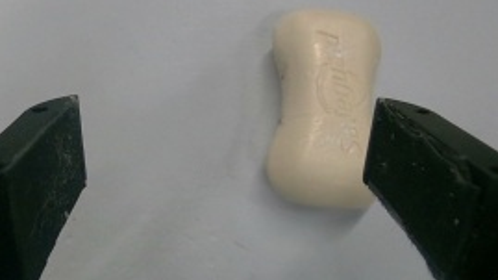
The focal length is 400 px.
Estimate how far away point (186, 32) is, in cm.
20.9
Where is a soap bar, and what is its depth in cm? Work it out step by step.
Location: (326, 41)
Edges: (319, 206), (326, 12)
Size in the image = sqrt((326 - 319)**2 + (206 - 12)**2) = 194 px
Actual size ~ 8.6 cm
Depth = focal length * actual size / size in the image = 400 * 8.6 / 194 = 17.7 cm
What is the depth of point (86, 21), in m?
0.207
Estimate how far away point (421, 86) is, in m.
0.208
